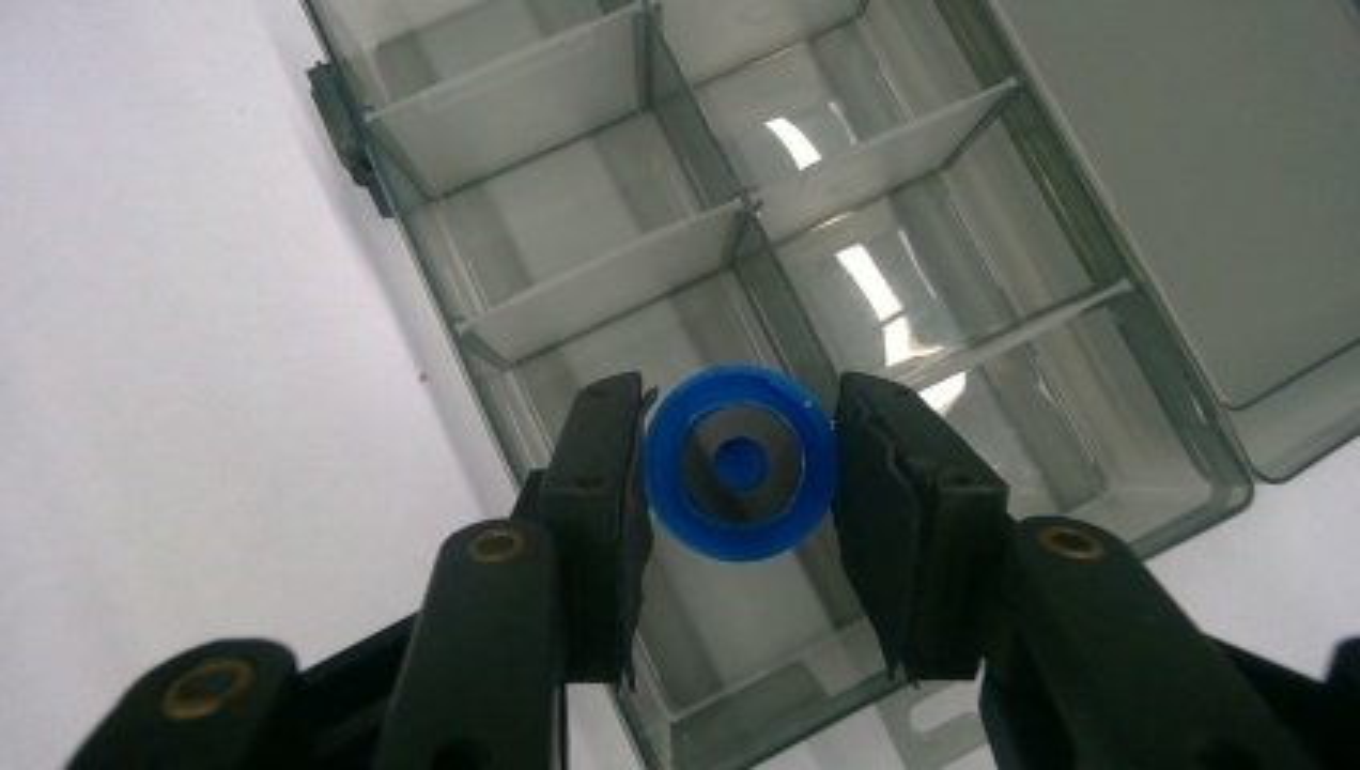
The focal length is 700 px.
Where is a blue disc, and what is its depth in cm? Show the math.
Position in the image: (739, 457)
Edges: (740, 367), (740, 559)
Size in pixels = 559 − 367 = 192 px
Physical size ≈ 2.5 cm
Depth = focal length × physical size / size in pixels = 700 × 2.5 / 192 = 9.1 cm
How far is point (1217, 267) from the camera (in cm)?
18.2
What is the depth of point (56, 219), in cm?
17.8
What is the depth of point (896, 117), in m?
0.188
